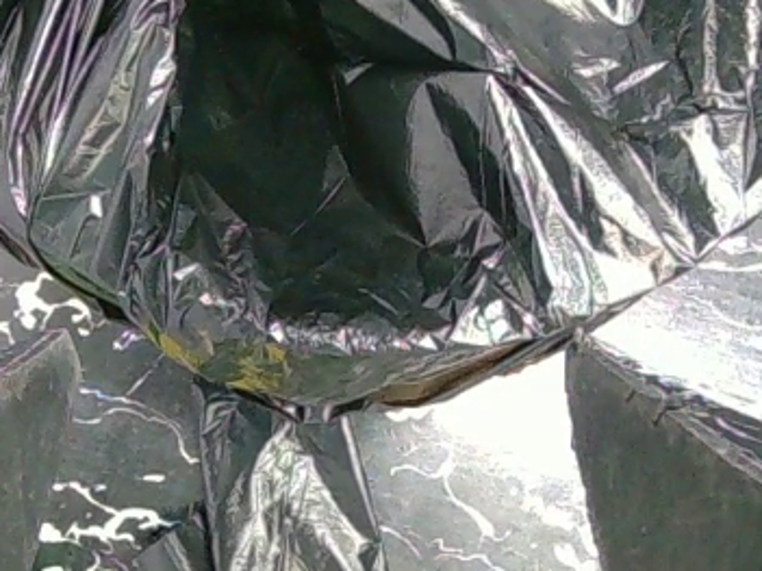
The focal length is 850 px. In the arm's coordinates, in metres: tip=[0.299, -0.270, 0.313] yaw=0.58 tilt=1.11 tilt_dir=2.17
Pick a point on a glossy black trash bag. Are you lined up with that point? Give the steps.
Glossy black trash bag: at (361, 46)
Going straight down, the gripper lands at: (318, 369)
Offset right in the picture ≈ 0.008 m
Offset up in the picture ≈ 0.075 m
Picture right, in the arm's axes = (cos(yaw), sin(yaw)) = (cos(0.58), sin(0.58)) = (0.836, 0.548)
Picture up, in the arm's axes = (-sin(yaw), cos(yaw)) = (-0.548, 0.836)
Move = offset right · picture right + offset up · picture up = 0.008 · (0.836, 0.548) + 0.075 · (-0.548, 0.836) = (-0.034, 0.067) m
Goal = tip + move = (0.299, -0.270) + (-0.034, 0.067) = (0.265, -0.203) m
Distance to move = √((-0.034)² + 0.067²) = 0.075 m
Lined up (within 0.02 m)? 0.075 ≥ 0.02, so no
